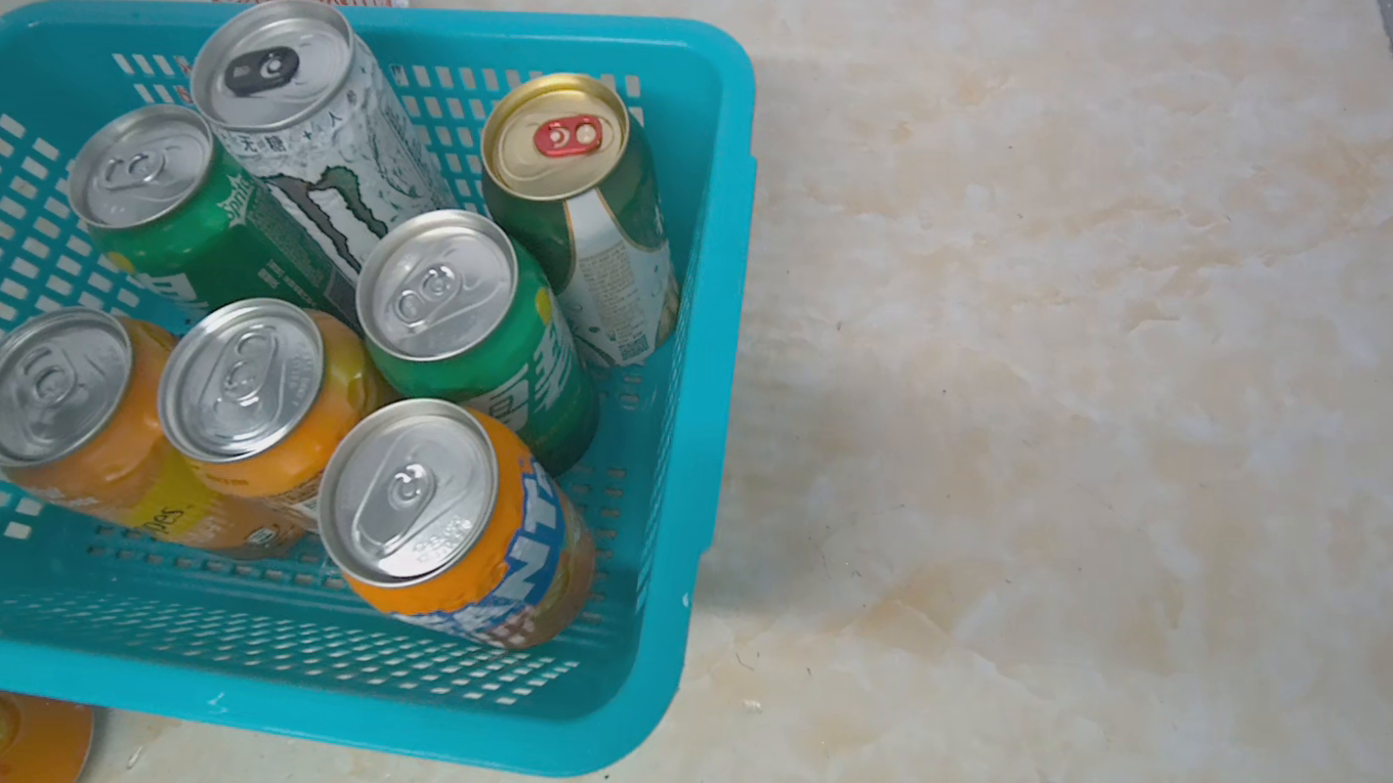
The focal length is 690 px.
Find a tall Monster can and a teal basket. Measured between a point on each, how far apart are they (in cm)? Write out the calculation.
Tall Monster can: pixel (294, 92), depth ≈ 21.7 cm
Teal basket: pixel (130, 651), depth ≈ 21.4 cm
Offset across the image ≈ 17.1 cm
Depth offset = 21.7 - 21.4 = 0.3 cm
Distance = √(offset across the image² + depth offset²) = √(17.1² + 0.3²) = 17.1 cm
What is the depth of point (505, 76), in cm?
29.6
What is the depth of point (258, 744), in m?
0.292
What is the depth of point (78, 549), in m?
0.321
